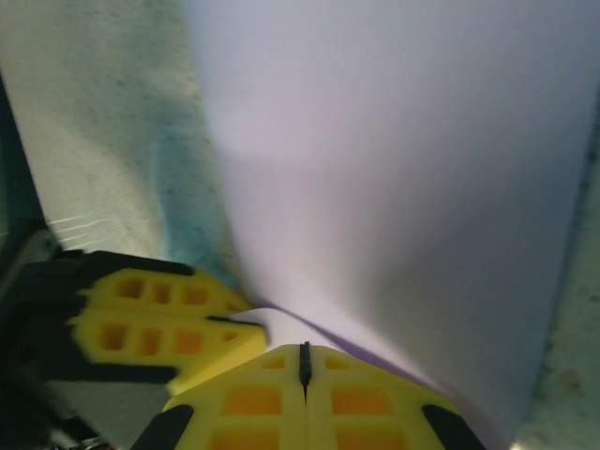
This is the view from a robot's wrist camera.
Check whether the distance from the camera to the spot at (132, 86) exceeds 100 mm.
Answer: Yes
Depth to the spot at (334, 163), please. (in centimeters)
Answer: 10
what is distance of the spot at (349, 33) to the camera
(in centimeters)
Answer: 8
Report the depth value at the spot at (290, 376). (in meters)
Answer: 0.07
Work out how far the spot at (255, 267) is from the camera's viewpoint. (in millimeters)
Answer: 139
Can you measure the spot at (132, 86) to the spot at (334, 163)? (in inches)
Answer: 5
